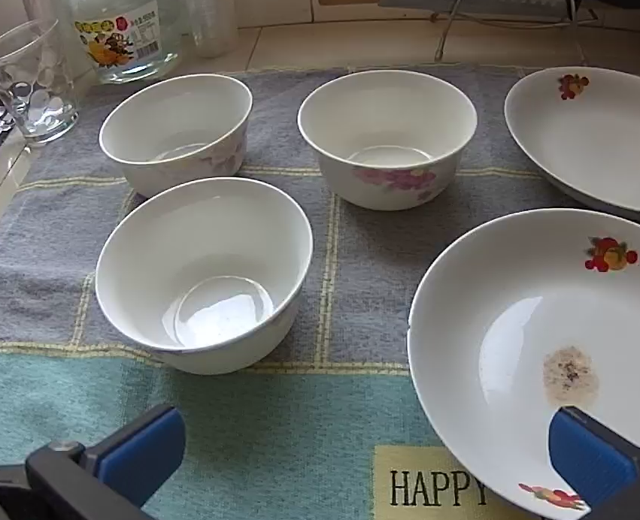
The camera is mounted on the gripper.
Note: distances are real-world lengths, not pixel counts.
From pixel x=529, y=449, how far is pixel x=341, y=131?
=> 24.0 centimetres
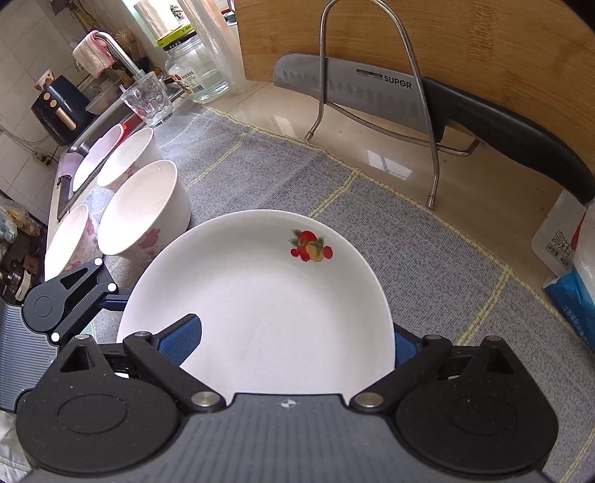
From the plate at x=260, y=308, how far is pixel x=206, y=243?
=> 5.3 centimetres
